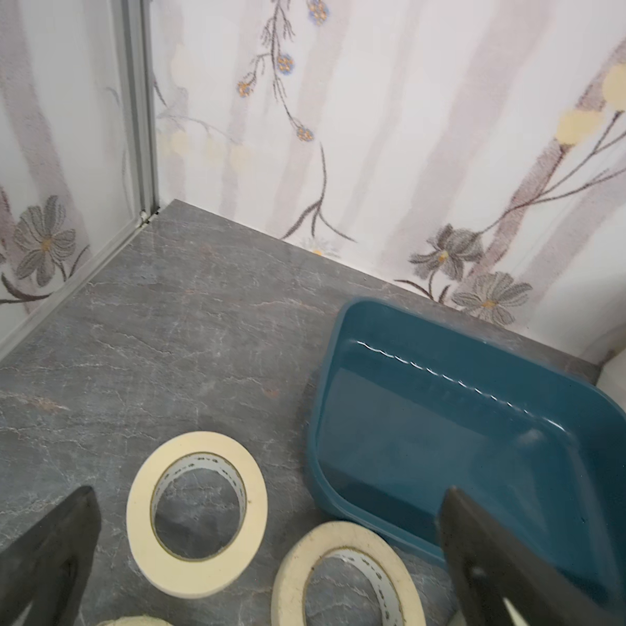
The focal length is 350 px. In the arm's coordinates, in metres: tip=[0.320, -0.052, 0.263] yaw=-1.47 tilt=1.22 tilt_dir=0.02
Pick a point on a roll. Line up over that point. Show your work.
Roll: at (181, 577)
Going straight down, the gripper lands at: (200, 599)
Offset right in the picture ≈ -0.016 m
Offset up in the picture ≈ 0.011 m
Picture right, in the arm's axes = (cos(yaw), sin(yaw)) = (cos(-1.47), sin(-1.47)) = (0.101, -0.995)
Picture up, in the arm's axes = (-sin(yaw), cos(yaw)) = (0.995, 0.101)
Move = offset right × picture right + offset up × picture up = -0.016 × (0.101, -0.995) + 0.011 × (0.995, 0.101) = (0.009, 0.017) m
Goal = tip + move = (0.320, -0.052) + (0.009, 0.017) = (0.329, -0.035) m
Length of the move = √(0.009² + 0.017²) = 0.019 m
Lined up already (within 0.02 m)? 0.019 < 0.02, so yes
